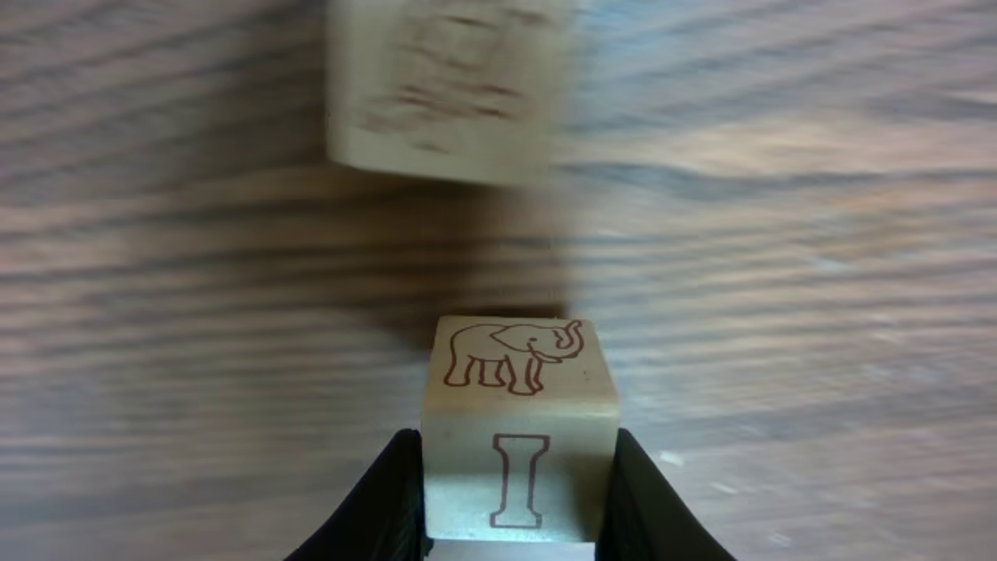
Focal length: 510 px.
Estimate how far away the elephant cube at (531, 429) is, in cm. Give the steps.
Physical span ≈ 3.1 cm
Opposite edges: (422, 426), (615, 432)
Span in the image = √((615 - 422)² + (432 - 426)²) = 193 px
Distance from the camera = focal length · physical span / span in the image = 510 · 3.1 / 193 = 8.2 cm
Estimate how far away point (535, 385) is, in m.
0.08
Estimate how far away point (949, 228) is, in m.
0.11
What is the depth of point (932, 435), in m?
0.13
